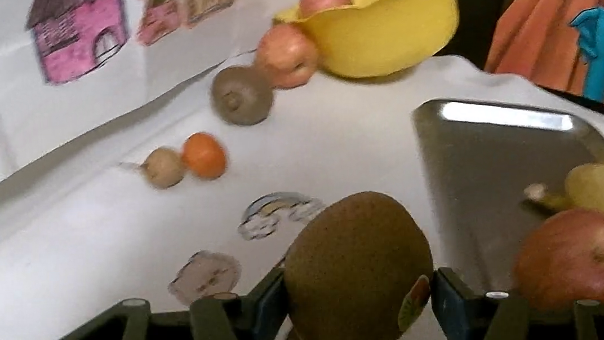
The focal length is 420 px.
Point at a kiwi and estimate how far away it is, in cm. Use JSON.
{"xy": [351, 266], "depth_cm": 13.1}
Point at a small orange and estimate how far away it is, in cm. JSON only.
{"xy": [201, 152], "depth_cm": 26.8}
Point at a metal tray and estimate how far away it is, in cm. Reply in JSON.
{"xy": [483, 152], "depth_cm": 37.0}
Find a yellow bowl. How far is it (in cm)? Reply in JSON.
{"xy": [402, 17], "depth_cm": 38.1}
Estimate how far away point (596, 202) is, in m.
0.24
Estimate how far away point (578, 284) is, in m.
0.18
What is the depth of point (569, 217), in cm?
20.5
